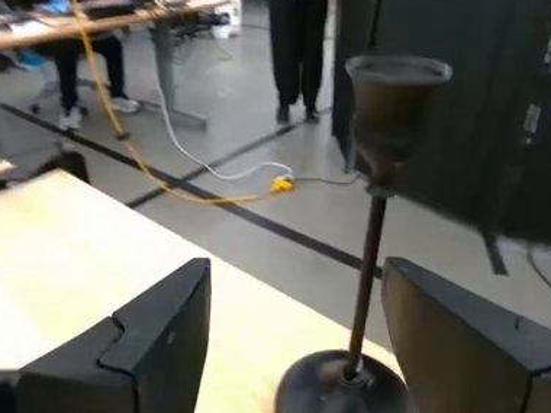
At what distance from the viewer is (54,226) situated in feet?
1.190

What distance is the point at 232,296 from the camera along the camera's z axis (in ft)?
0.986

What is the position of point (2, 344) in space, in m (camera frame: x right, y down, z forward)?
(-0.158, 0.079, 0.261)

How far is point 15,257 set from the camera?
0.329 metres

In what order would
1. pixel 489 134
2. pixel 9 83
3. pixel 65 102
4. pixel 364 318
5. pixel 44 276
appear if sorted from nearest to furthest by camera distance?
1. pixel 364 318
2. pixel 44 276
3. pixel 489 134
4. pixel 65 102
5. pixel 9 83

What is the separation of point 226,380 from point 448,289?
0.185 metres

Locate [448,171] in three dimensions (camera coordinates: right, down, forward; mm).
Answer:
(799, -163, 2217)

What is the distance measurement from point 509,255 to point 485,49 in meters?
0.856

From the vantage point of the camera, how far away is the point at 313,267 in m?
1.918

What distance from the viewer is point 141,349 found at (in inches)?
2.48

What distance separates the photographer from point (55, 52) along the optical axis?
9.123 feet

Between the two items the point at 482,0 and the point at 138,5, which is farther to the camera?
the point at 138,5

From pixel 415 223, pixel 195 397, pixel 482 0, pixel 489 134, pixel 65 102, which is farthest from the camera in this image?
pixel 65 102

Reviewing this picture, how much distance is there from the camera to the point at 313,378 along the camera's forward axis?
235 millimetres

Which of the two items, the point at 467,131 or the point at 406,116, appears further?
the point at 467,131

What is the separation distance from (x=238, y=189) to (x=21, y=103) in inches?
84.79

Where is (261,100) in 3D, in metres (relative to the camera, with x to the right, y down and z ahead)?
(-0.113, -0.822, 3.622)

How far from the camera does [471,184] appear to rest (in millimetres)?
2172

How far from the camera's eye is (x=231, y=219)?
2.209m

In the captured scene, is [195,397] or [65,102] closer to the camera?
[195,397]

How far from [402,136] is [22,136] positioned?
3.273 metres

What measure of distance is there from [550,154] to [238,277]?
1.979 meters
